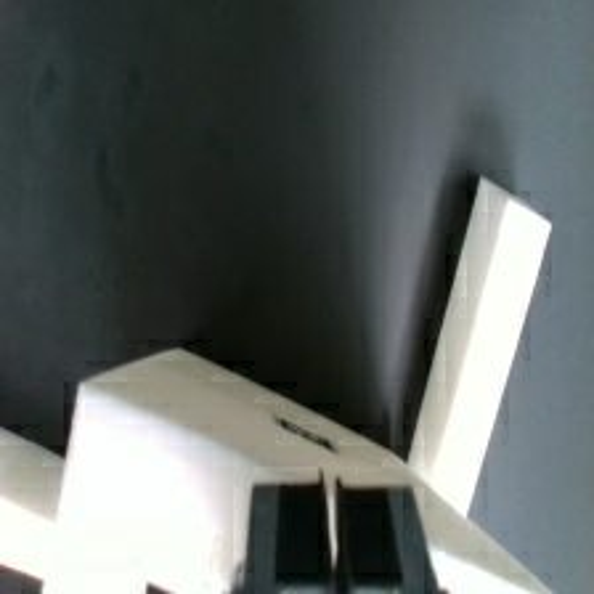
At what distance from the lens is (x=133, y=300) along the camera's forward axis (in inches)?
8.51

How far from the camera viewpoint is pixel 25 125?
199 mm

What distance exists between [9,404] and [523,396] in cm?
27.9

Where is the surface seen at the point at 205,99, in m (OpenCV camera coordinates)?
(-0.045, -0.051, 0.198)

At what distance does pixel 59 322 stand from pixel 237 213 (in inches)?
3.89

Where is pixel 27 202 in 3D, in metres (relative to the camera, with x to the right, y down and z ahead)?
(-0.134, -0.025, 0.206)

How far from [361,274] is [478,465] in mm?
76

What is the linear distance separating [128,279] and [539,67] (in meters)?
0.21

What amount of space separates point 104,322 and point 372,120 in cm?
14.8

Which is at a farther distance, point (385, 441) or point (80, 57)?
point (385, 441)

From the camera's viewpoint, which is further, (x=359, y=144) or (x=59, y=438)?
(x=59, y=438)

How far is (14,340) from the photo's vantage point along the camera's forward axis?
220mm

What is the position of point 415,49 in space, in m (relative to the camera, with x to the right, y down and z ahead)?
(0.053, -0.063, 0.195)

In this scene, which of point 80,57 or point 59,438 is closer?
point 80,57

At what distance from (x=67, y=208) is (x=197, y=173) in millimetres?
65

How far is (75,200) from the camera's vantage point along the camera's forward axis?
20.6cm

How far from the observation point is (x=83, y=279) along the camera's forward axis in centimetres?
21.4

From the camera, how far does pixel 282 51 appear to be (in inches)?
7.65

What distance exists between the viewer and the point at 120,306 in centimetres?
21.7

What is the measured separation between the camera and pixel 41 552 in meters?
0.21

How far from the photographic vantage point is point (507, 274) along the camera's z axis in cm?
18.6
